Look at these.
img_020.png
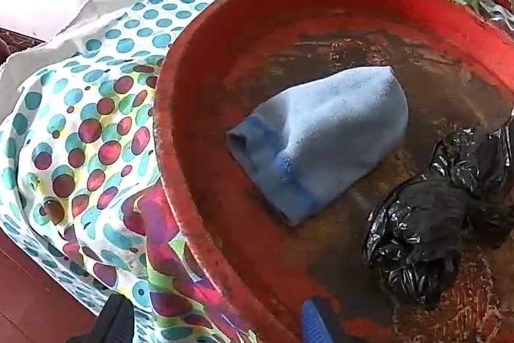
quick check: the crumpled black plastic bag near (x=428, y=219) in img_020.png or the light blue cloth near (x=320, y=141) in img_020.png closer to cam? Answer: The crumpled black plastic bag, I think.
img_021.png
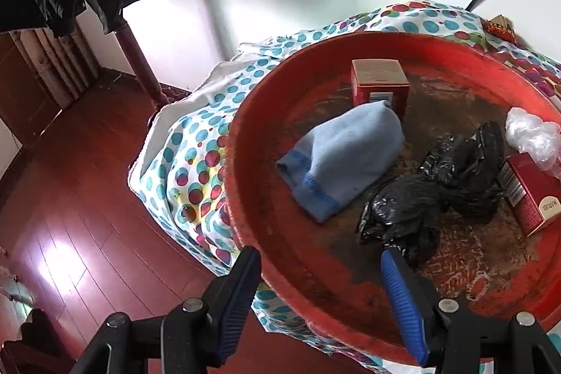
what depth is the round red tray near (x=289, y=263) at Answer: The round red tray near (x=289, y=263) sits about 178 mm away.
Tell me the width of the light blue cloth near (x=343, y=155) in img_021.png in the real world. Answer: Around 60 mm, I'd say.
